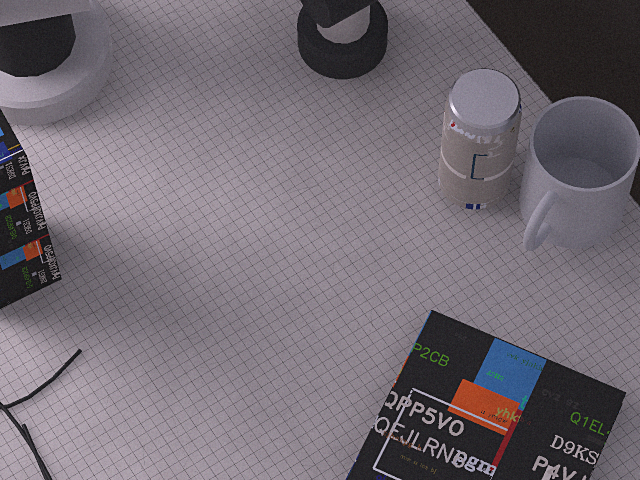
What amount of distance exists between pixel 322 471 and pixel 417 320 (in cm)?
15.1

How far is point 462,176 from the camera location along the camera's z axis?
5.012ft

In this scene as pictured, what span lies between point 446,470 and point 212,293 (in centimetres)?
24.8

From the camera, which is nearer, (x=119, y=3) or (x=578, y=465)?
(x=578, y=465)

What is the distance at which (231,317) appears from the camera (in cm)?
153.1

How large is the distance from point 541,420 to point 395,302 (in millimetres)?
160

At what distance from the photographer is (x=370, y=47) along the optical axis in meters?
1.612

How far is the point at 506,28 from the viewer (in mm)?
2000

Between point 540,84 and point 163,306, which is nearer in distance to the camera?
point 163,306

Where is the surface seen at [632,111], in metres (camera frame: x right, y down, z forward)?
(0.305, -0.125, 1.837)

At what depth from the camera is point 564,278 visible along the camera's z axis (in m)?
1.546

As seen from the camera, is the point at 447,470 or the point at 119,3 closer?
the point at 447,470

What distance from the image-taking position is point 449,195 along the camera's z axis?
1.568m

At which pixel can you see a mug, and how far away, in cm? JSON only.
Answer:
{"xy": [580, 159], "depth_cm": 159.4}

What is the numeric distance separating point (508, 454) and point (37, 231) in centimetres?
40.4

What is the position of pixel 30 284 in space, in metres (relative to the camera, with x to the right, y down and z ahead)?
(-0.235, 0.036, 1.528)

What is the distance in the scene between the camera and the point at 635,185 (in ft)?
6.292

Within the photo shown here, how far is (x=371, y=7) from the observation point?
163.1cm
